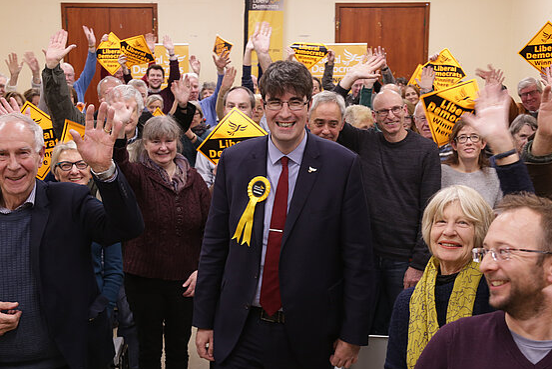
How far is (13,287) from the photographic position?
7.61 feet

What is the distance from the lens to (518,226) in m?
1.63

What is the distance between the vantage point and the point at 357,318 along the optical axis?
2365 millimetres

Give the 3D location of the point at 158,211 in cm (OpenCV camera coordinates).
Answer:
(-62, 14, 335)

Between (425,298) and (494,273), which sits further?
(425,298)

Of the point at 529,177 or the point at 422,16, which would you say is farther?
the point at 422,16

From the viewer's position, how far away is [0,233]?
2.33m

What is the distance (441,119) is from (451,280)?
240 cm

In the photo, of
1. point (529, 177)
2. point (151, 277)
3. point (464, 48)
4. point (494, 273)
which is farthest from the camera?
point (464, 48)

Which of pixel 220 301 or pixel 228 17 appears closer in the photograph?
pixel 220 301

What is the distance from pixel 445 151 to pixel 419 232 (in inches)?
40.0

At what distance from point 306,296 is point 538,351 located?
932 millimetres

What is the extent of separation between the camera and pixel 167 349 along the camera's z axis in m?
3.52

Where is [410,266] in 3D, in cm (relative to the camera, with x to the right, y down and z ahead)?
(73, 45, 349)

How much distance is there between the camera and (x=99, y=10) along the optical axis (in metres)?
11.4

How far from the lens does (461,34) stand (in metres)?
11.0

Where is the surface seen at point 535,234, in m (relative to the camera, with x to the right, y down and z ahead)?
(0.65, 0.13, 1.61)

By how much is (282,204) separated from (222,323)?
1.65 feet

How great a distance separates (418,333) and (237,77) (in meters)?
10.2

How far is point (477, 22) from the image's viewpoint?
11.0 metres

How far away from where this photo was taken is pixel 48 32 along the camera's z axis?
11.4m

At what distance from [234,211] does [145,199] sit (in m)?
1.08

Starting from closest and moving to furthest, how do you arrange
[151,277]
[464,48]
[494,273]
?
[494,273] → [151,277] → [464,48]
